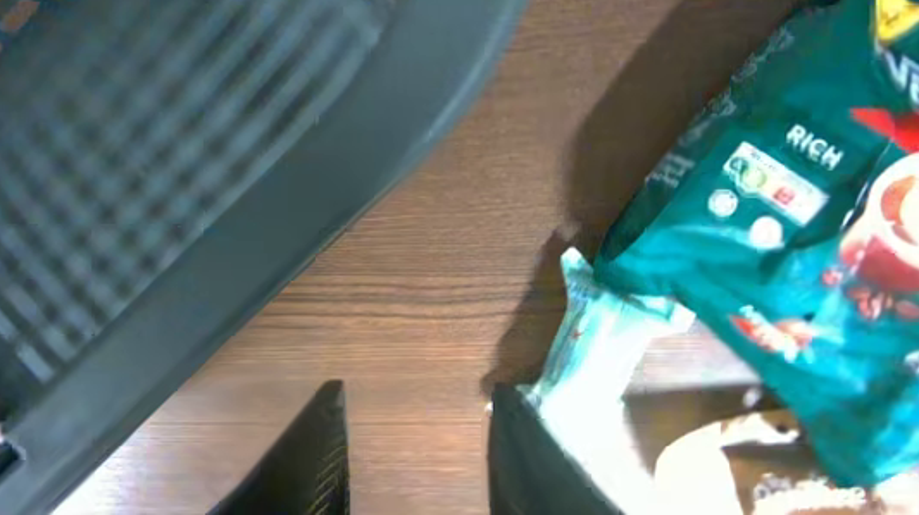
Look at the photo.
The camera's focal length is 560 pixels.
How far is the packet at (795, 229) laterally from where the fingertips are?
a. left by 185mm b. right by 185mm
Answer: b
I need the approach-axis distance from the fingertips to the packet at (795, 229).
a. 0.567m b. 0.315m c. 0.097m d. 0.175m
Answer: d
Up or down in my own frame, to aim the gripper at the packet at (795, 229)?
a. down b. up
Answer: a
